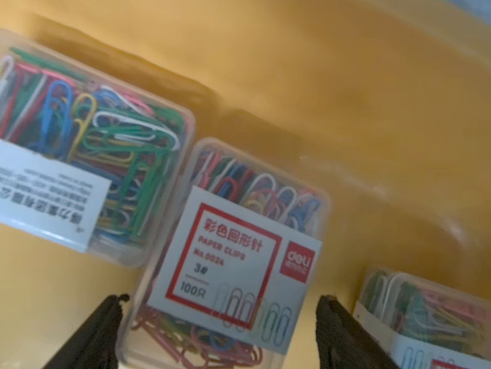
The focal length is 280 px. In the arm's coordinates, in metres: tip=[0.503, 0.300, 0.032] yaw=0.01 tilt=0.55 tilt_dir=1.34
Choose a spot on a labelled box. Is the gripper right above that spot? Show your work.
Labelled box: pixel (225, 266)
Spot straight below the gripper: (216, 314)
Offset right in the picture: about 0.001 m
Offset up in the picture: about 0.017 m
Picture right, in the arm's axes = (cos(yaw), sin(yaw)) = (cos(0.01), sin(0.01)) = (1.000, 0.010)
Picture up, in the arm's axes = (-sin(yaw), cos(yaw)) = (-0.010, 1.000)
Move = offset right * picture right + offset up * picture up = 0.001 * (1.000, 0.010) + 0.017 * (-0.010, 1.000) = (0.001, 0.017) m
Goal = tip + move = (0.503, 0.300) + (0.001, 0.017) = (0.504, 0.317) m
Distance to move = sqrt(0.001^2 + 0.017^2) = 0.017 m
Lined up (within 0.02 m)? 0.017 < 0.02, so yes
